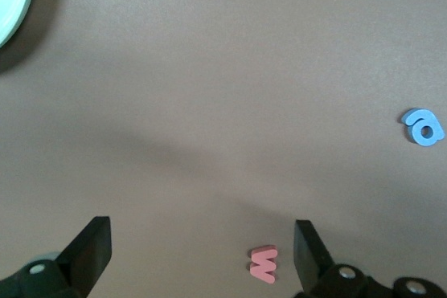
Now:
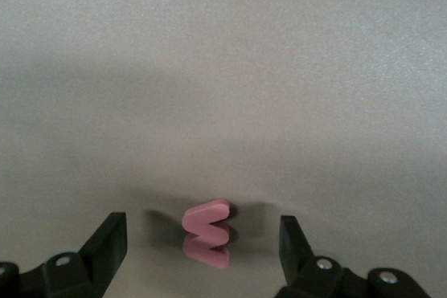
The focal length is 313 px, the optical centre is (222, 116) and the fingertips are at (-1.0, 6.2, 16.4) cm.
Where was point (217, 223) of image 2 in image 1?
[271, 259]
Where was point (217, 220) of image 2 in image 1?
[270, 257]
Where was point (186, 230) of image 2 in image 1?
[251, 261]
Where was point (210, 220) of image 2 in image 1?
[266, 257]
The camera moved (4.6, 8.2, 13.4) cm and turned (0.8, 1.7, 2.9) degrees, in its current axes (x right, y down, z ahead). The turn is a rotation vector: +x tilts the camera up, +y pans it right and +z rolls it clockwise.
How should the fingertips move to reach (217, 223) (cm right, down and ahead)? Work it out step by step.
Same point in image 1: (271, 259)
Lens distortion: small
With the camera's turn undone = (271, 259) rotated by (-0.8, -1.7, -2.9) degrees = (269, 261)
Disparity in x = 269 − 217 = 52 px
Pixels from centre = 269 − 222 = 47 px
Depth = (focal length × move right − pixels from centre × move ahead) ÷ disparity = (313 × 4.6 − 47 × 13.4) ÷ 52 = (1439.8 − 629.8) ÷ 52 = 810 ÷ 52 = 15.6 cm
Right of the camera = (x − centre x) × depth ÷ focal length = (217 − 222) × 15.6 ÷ 313 = -0.2 cm
Down from the camera = (y − centre y) × depth ÷ focal length = (223 − 116) × 15.6 ÷ 313 = 5.3 cm
From the fingertips = (right, down, depth) − fingertips = (-0.2, 5.3, 15.6) − (-1.0, 6.2, 16.4) = (0.8, -0.9, -0.8) cm
Is that point where the fingertips would close? yes
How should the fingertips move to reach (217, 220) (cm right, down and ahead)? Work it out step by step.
Same point in image 1: (270, 257)
Lens distortion: small
With the camera's turn undone = (270, 257) rotated by (-0.8, -1.7, -2.9) degrees = (268, 259)
Disparity in x = 268 − 217 = 51 px
Pixels from centre = 268 − 222 = 46 px
Depth = (focal length × move right − pixels from centre × move ahead) ÷ disparity = (313 × 4.6 − 46 × 13.4) ÷ 51 = (1439.8 − 616.4) ÷ 51 = 823.4 ÷ 51 = 16.1 cm
Right of the camera = (x − centre x) × depth ÷ focal length = (217 − 222) × 16.1 ÷ 313 = -0.3 cm
Down from the camera = (y − centre y) × depth ÷ focal length = (220 − 116) × 16.1 ÷ 313 = 5.3 cm
From the fingertips = (right, down, depth) − fingertips = (-0.3, 5.3, 16.1) − (-1.0, 6.2, 16.4) = (0.7, -0.9, -0.3) cm
Is that point where the fingertips would close? yes
